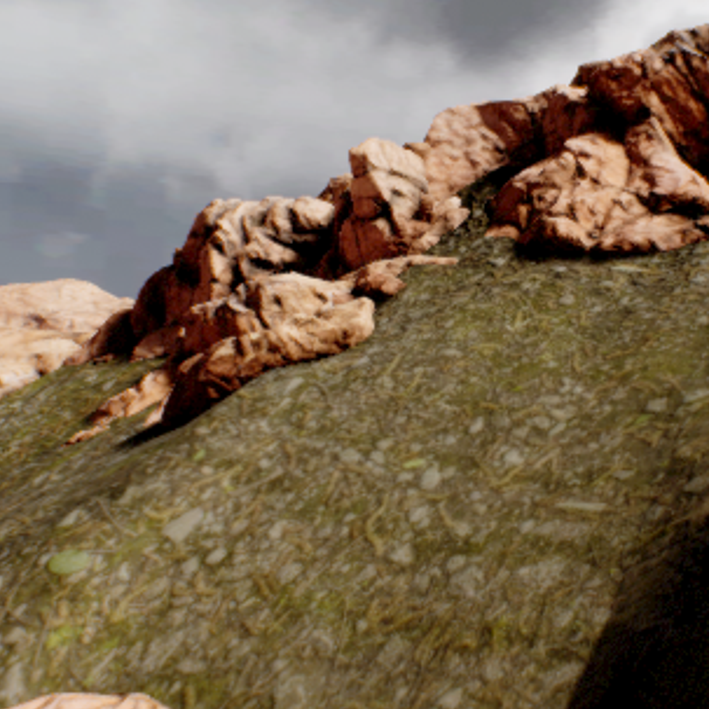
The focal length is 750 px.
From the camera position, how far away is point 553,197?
44.0 metres

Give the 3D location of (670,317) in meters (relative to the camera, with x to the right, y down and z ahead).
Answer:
(14.38, -1.68, 31.98)

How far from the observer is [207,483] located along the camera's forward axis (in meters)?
31.0

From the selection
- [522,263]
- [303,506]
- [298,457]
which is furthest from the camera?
[522,263]

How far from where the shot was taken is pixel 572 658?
17201mm

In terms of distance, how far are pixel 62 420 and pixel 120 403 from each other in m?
5.81

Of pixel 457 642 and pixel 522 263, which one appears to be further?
pixel 522 263

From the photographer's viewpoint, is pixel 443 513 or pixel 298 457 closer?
pixel 443 513

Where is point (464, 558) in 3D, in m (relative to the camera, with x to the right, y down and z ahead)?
(3.47, 6.06, 23.02)

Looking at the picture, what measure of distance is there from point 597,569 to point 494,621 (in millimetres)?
3016

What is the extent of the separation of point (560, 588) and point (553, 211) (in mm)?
27227

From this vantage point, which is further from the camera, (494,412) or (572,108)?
(572,108)

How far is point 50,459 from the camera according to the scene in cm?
4697

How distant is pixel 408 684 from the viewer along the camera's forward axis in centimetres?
1924

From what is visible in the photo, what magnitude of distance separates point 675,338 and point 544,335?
20.7ft

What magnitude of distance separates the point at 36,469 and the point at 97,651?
23339mm

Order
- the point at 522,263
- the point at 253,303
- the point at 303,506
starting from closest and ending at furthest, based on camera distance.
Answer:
the point at 303,506 < the point at 522,263 < the point at 253,303

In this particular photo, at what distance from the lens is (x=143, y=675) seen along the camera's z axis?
2381cm

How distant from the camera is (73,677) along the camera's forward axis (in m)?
24.3

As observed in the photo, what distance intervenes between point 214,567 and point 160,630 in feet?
8.40

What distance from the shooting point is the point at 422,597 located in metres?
22.3

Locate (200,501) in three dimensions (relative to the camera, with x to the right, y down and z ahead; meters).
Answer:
(-5.33, 5.27, 30.04)

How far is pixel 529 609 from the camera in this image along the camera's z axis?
64.2 feet
